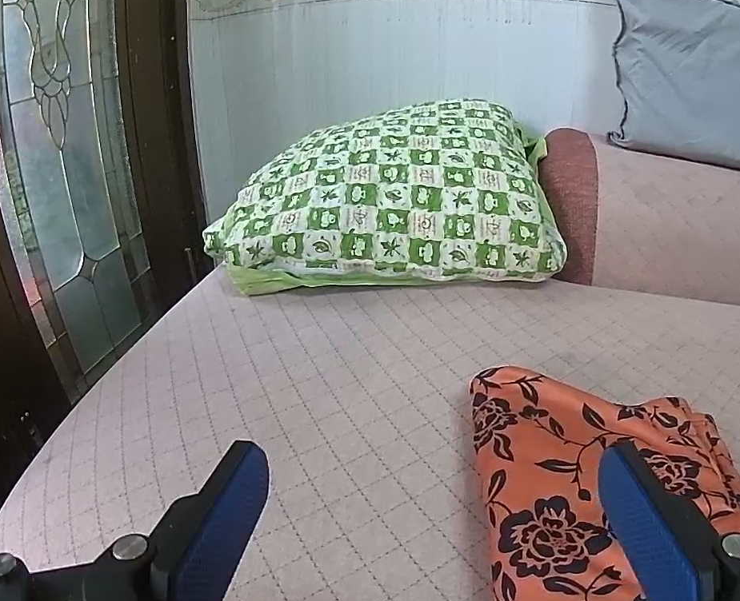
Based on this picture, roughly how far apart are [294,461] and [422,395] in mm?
159

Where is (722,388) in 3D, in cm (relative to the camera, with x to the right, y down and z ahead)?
(43.8, 11.1, 48.9)

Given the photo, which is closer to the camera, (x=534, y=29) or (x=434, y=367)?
(x=434, y=367)

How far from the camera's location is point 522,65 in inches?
36.68

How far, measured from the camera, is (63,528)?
361mm

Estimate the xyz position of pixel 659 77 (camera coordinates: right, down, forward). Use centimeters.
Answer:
(53.8, -43.6, 74.3)

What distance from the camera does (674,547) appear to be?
0.069m

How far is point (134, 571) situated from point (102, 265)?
1.046 metres

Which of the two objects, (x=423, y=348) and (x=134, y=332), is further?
(x=134, y=332)

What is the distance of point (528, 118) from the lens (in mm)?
980

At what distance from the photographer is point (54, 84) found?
730 millimetres

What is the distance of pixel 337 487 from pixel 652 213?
67.2 cm

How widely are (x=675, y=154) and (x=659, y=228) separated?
0.634 feet

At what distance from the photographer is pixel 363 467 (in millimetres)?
434

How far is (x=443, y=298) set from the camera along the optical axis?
70.5 centimetres

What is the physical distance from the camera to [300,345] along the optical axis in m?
0.613

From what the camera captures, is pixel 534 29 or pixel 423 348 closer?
pixel 423 348

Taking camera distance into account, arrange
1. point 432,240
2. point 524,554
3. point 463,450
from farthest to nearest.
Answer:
point 432,240 > point 463,450 > point 524,554

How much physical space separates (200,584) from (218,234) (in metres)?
0.705

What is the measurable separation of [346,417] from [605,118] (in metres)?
0.847

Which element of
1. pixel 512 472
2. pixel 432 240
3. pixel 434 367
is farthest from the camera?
pixel 432 240

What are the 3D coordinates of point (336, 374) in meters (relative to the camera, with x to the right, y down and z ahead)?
(-0.039, 0.085, 0.560)

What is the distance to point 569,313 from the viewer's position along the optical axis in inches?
25.94
